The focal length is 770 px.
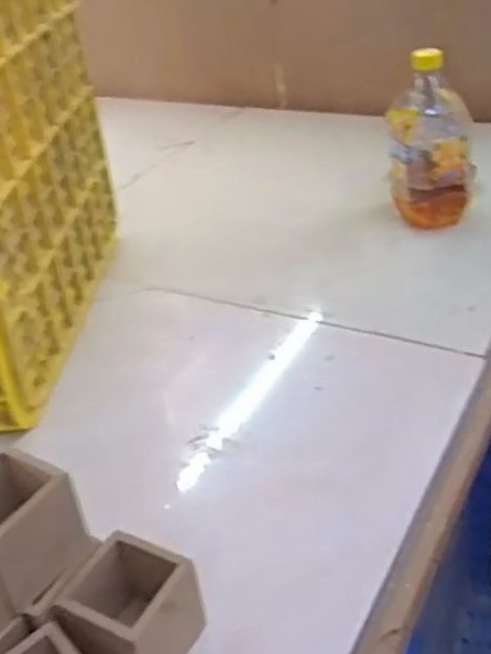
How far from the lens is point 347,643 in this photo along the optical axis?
1.619ft

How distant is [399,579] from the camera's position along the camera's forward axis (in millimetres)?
523

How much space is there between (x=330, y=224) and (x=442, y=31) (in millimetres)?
407

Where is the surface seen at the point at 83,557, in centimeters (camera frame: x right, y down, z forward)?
(-10.0, 14.1, 48.6)

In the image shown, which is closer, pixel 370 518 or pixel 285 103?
pixel 370 518

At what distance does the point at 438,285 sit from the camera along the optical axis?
80.8 centimetres

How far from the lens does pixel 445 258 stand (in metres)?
0.847

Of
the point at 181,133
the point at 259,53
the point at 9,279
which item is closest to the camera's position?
the point at 9,279

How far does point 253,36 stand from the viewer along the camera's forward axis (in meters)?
1.342

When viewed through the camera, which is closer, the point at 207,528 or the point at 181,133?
the point at 207,528

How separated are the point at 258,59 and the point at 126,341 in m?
0.785

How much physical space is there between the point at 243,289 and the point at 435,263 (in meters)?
0.212

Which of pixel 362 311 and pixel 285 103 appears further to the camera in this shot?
pixel 285 103

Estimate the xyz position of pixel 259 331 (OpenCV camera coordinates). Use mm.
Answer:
(14, 4, 767)

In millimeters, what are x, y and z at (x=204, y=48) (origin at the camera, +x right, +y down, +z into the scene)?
(-77, -518, 1391)

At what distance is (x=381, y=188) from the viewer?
3.287 feet

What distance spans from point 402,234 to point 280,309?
7.44 inches

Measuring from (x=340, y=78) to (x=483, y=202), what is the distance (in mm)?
481

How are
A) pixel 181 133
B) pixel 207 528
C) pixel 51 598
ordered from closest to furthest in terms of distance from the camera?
pixel 51 598, pixel 207 528, pixel 181 133

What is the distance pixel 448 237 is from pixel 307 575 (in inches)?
19.22

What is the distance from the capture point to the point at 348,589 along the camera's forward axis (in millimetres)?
521

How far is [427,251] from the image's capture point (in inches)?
33.76

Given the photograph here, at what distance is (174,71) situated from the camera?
1.437 m
